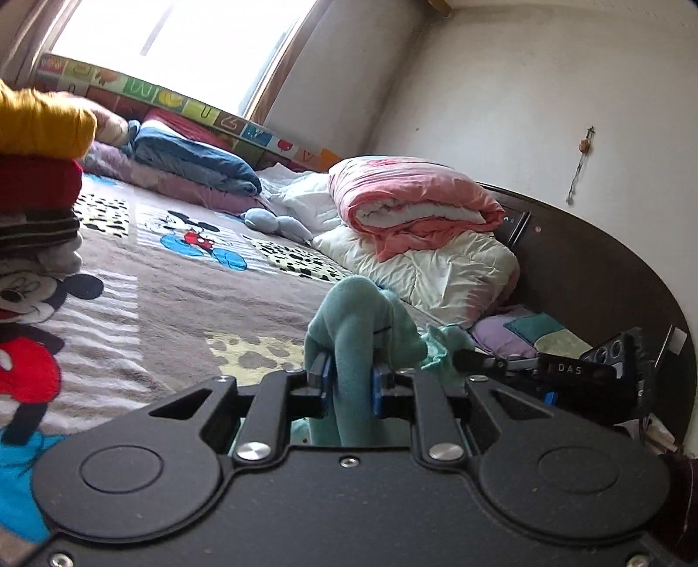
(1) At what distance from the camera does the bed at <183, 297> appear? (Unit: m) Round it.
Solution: 0.38 m
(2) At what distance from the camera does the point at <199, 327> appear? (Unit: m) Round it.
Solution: 0.34 m
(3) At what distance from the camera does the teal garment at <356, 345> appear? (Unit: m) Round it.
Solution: 0.11 m
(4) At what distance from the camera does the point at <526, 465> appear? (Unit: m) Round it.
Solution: 0.05 m
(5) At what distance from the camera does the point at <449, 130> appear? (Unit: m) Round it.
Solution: 1.60 m
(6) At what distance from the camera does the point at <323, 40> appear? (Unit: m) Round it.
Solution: 1.51 m
